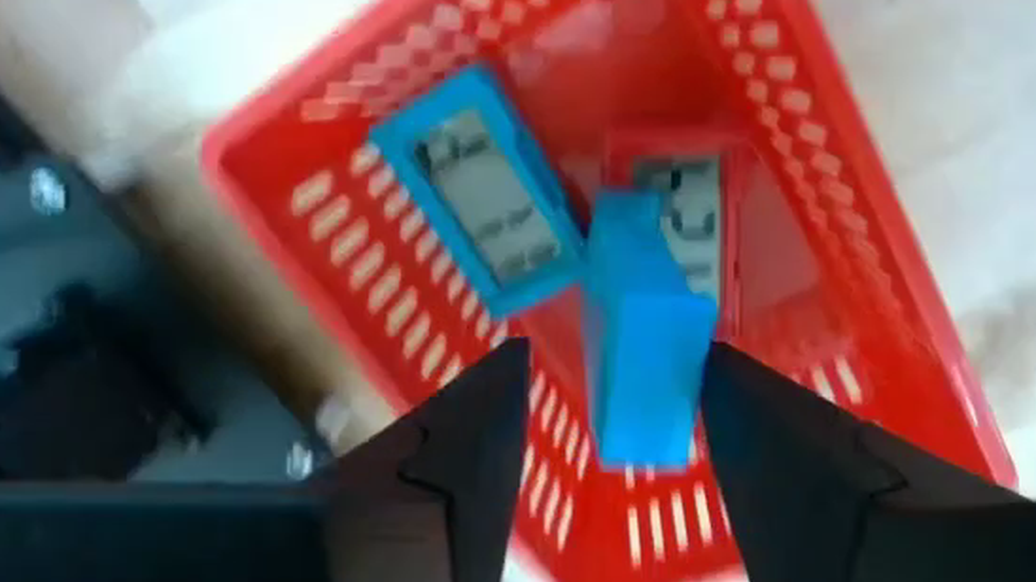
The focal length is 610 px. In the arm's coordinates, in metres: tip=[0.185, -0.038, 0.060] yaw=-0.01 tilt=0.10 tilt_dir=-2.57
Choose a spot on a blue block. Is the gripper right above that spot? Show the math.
Blue block: at (649, 320)
Going straight down, the gripper lands at: (612, 366)
Error right in the image ≈ 0.006 m
Error up in the image ≈ 0.015 m
Image right, in the arm's axes = (cos(yaw), sin(yaw)) = (cos(-0.01), sin(-0.01)) = (1.000, -0.010)
Image up, in the arm's axes = (-sin(yaw), cos(yaw)) = (0.010, 1.000)
Move = error right × image right + error up × image up = 0.006 × (1.000, -0.010) + 0.015 × (0.010, 1.000) = (0.006, 0.015) m
Goal = tip + move = (0.185, -0.038) + (0.006, 0.015) = (0.191, -0.023) m
Distance to move = √(0.006² + 0.015²) = 0.016 m
Lined up (within 0.02 m)? 0.016 < 0.02, so yes
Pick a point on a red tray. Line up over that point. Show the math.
Red tray: at (636, 16)
Going straight down, the gripper lands at: (612, 366)
Error right in the image ≈ 0.004 m
Error up in the image ≈ 0.057 m
Image right, in the arm's axes = (cos(yaw), sin(yaw)) = (cos(-0.01), sin(-0.01)) = (1.000, -0.010)
Image up, in the arm's axes = (-sin(yaw), cos(yaw)) = (0.010, 1.000)
Move = error right × image right + error up × image up = 0.004 × (1.000, -0.010) + 0.057 × (0.010, 1.000) = (0.005, 0.057) m
Goal = tip + move = (0.185, -0.038) + (0.005, 0.057) = (0.190, 0.019) m
Distance to move = √(0.005² + 0.057²) = 0.057 m
Lined up already (within 0.02 m)? 0.057 ≥ 0.02, so no
